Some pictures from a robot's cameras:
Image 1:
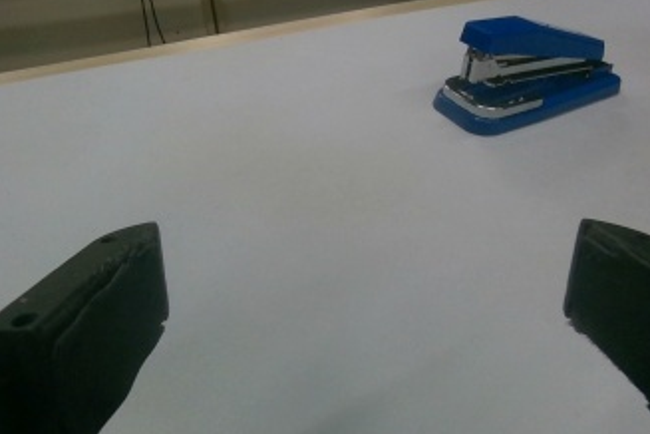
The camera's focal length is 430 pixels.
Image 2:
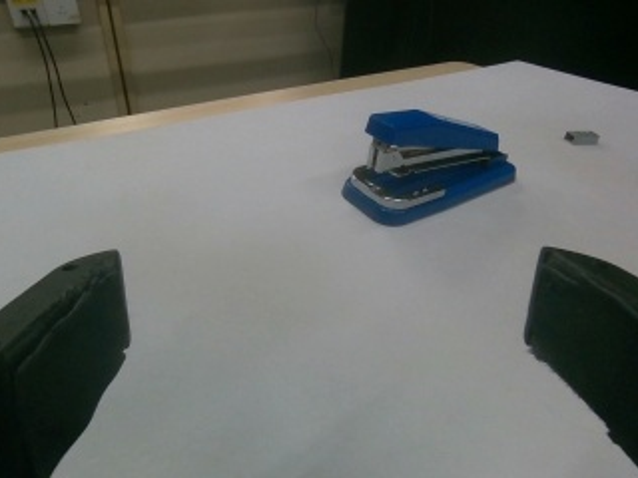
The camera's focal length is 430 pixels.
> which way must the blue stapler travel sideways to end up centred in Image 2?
left
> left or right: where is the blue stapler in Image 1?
right
